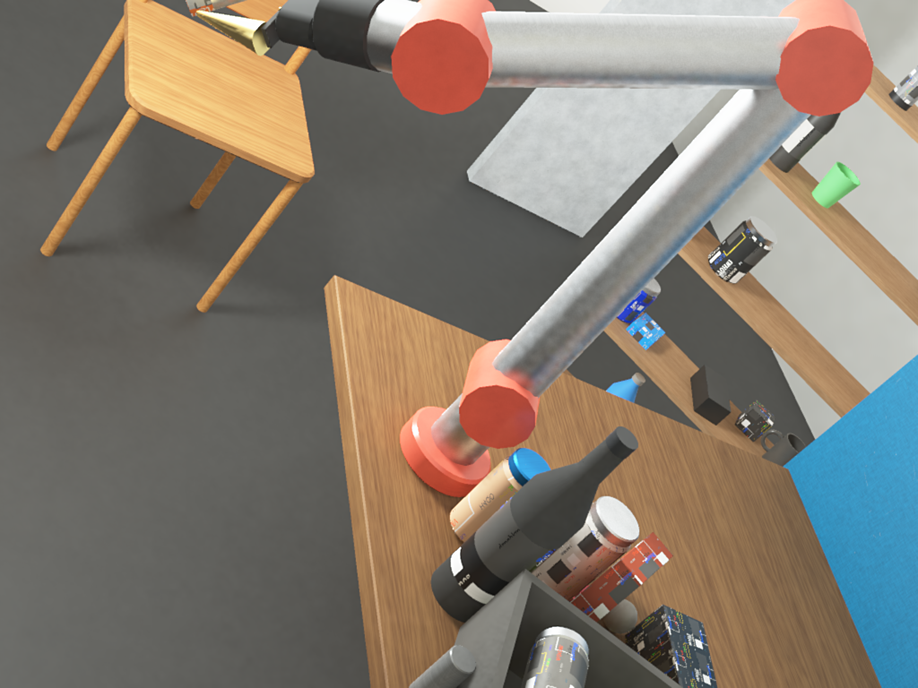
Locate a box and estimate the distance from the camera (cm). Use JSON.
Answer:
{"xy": [623, 578], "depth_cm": 147.2}

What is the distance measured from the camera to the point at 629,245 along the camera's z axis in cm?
144.2

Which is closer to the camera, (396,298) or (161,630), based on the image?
(161,630)

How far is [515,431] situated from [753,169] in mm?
419

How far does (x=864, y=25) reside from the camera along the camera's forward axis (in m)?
5.187

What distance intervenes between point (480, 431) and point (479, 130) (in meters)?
3.271

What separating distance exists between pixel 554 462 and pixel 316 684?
37.43 inches

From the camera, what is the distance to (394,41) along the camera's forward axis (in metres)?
1.251

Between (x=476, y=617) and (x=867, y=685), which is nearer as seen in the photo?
(x=476, y=617)

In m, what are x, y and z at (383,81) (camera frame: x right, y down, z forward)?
(-0.258, -0.894, 4.514)

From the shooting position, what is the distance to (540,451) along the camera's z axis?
1.831m

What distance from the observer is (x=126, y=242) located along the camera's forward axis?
121.53 inches

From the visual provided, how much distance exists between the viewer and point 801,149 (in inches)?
110.85

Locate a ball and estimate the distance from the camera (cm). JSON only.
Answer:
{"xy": [621, 617], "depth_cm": 163.0}

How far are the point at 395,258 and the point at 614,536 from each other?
2.334m

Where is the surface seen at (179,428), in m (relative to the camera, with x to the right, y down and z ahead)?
(-0.587, 0.178, 2.781)

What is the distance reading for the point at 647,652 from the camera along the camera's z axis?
1.614 meters

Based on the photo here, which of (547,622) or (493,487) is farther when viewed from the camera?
(493,487)

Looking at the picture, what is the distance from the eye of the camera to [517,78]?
4.133 ft
